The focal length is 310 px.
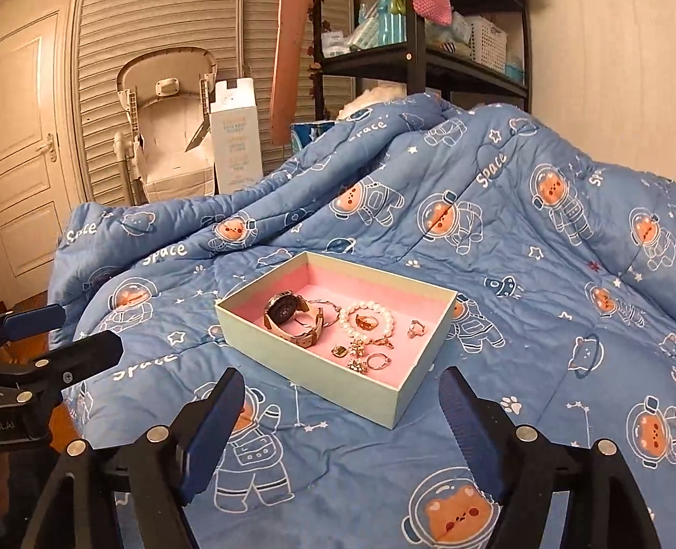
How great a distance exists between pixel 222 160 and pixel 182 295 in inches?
17.02

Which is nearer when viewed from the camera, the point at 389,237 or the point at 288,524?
the point at 288,524

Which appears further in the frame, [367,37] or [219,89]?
[367,37]

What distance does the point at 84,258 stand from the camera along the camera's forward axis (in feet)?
1.15

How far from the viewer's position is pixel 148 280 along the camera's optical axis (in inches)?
15.00

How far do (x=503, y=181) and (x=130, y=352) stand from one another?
21.92 inches

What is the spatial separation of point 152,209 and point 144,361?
0.26 m

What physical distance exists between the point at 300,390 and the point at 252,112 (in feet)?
2.09

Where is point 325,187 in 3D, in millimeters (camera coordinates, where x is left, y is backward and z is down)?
(20, -499, -143)

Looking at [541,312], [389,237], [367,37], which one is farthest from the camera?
[367,37]

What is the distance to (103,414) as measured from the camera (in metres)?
0.20

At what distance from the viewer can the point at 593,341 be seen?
256 millimetres

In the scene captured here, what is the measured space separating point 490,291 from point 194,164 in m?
1.29

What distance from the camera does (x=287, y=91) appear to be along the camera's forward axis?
85.3 centimetres

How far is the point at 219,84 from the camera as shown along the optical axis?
61.5cm

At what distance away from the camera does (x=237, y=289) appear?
15.59 inches

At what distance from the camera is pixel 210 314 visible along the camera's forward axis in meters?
0.35

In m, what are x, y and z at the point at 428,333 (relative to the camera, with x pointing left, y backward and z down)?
(-0.095, -0.315, 0.061)

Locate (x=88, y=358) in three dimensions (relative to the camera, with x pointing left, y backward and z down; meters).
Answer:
(0.112, -0.102, 0.036)

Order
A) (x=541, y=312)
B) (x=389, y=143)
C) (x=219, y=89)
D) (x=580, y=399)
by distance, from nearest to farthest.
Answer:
(x=580, y=399), (x=541, y=312), (x=389, y=143), (x=219, y=89)

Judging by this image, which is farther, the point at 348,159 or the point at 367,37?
the point at 367,37

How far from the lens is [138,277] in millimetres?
377

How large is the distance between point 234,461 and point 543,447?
20.6 centimetres
